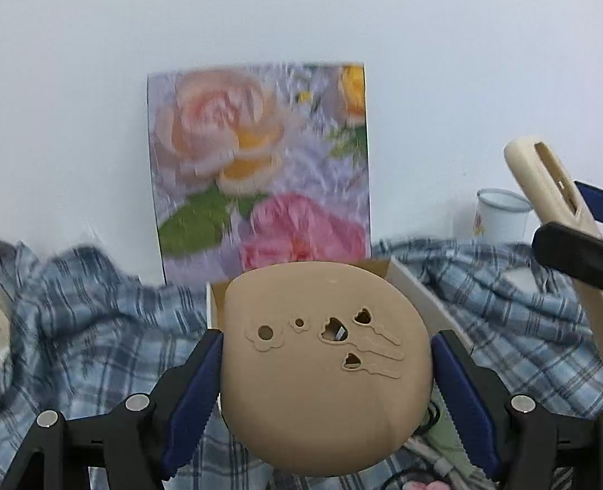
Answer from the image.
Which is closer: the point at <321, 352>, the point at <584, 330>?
the point at <321, 352>
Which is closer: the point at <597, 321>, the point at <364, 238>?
the point at <597, 321>
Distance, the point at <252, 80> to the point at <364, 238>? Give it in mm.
around 270 millimetres
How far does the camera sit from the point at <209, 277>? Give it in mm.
around 455 millimetres
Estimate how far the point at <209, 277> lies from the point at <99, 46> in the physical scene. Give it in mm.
around 363 millimetres
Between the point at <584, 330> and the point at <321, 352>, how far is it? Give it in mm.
around 418 millimetres
